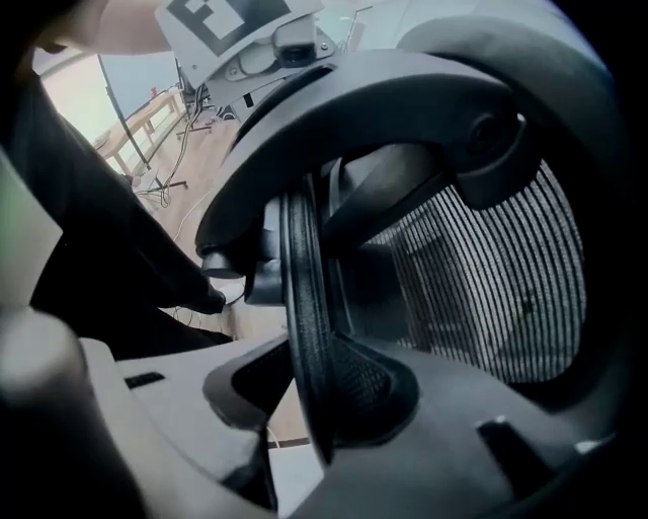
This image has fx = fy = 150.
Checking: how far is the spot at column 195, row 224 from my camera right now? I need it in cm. 108.3
